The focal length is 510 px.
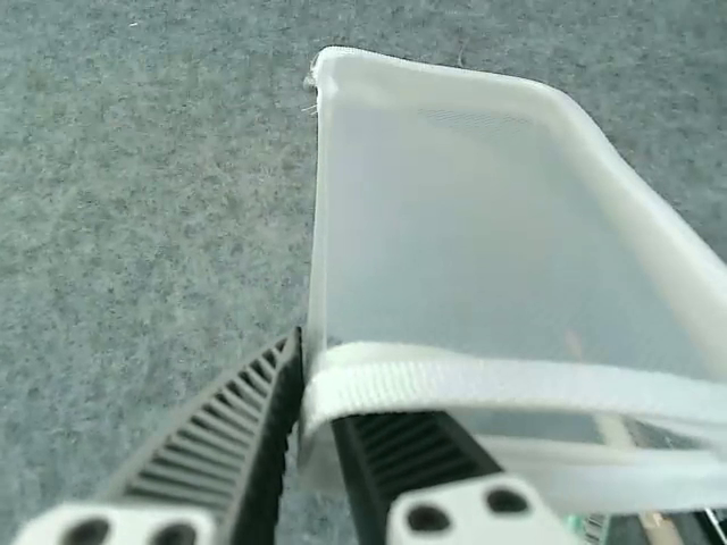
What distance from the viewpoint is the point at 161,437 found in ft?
0.289

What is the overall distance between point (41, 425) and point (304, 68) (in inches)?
8.19

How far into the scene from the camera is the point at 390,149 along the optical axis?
0.243 metres

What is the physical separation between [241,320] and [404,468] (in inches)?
5.94

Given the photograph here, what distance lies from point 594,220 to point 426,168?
0.079m

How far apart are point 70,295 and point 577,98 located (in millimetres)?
265

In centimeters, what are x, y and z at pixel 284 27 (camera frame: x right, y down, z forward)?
(-4.4, -13.7, 28.5)

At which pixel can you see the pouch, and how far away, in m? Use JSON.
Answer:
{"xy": [477, 227], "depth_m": 0.230}

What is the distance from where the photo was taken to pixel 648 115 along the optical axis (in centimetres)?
26.8

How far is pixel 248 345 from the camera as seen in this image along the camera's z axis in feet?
0.716

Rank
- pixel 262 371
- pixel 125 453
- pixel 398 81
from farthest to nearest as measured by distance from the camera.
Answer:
pixel 398 81 → pixel 125 453 → pixel 262 371

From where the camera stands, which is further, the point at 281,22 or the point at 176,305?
the point at 281,22

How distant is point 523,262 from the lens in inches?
8.79

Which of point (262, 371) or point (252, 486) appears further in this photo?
point (262, 371)

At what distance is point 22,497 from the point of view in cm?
19.4

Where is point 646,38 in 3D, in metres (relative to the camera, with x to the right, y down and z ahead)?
(0.160, -0.134, 0.290)

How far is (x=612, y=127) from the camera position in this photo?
10.43 inches

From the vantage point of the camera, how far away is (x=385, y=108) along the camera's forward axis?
0.826 feet
